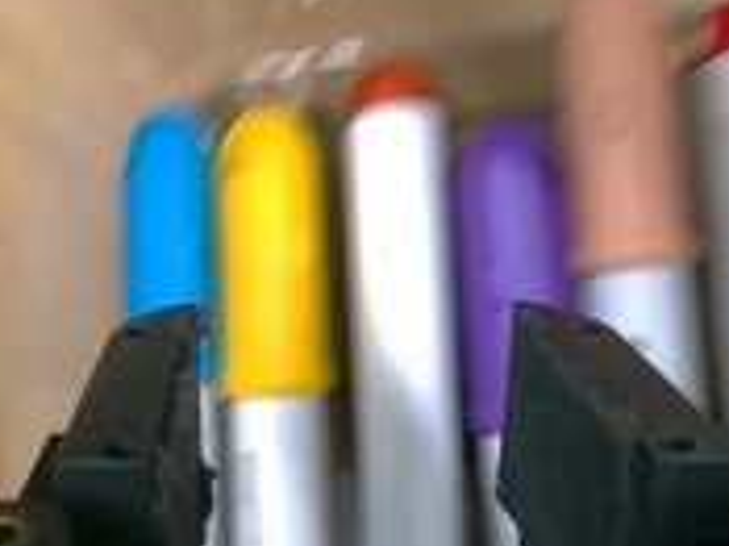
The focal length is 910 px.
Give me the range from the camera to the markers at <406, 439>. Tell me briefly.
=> Roughly 13.6 centimeters.
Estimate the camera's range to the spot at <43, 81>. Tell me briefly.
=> The depth is 17.2 centimeters.
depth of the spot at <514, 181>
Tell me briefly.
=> 14.0 centimeters, roughly.
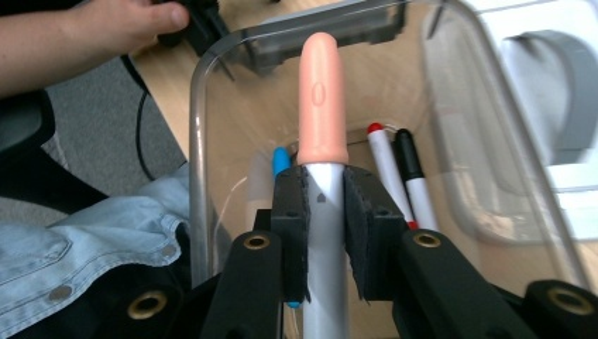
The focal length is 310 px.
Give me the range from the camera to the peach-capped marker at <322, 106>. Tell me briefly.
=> Roughly 10.9 centimeters.
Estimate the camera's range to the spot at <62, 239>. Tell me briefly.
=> The depth is 31.5 centimeters.
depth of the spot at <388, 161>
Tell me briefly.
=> 25.6 centimeters, roughly.
